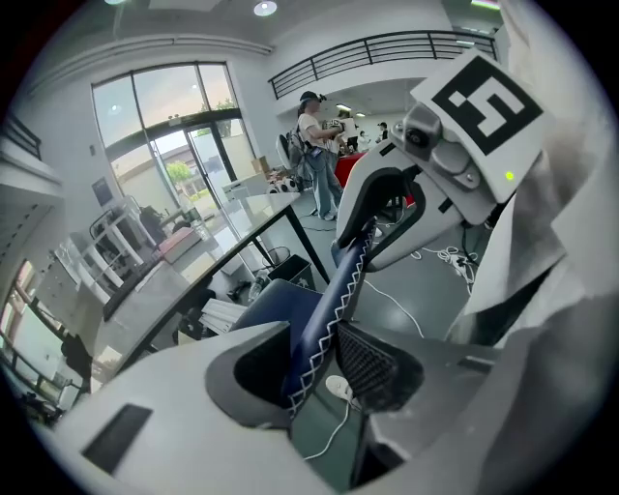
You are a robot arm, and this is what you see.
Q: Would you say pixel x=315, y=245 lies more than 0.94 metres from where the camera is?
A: Yes
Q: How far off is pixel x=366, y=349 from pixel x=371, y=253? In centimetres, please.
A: 8.8 centimetres
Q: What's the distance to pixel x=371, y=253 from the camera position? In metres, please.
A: 0.131 metres
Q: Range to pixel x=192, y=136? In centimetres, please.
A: 241.2 centimetres
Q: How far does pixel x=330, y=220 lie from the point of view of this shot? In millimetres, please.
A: 2025 millimetres
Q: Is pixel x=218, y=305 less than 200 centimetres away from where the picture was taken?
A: Yes
